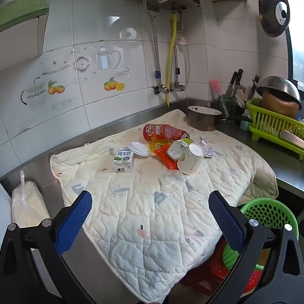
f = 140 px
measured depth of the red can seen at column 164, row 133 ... 54 cm.
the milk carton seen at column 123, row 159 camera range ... 47 cm.
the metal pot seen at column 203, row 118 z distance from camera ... 66 cm.
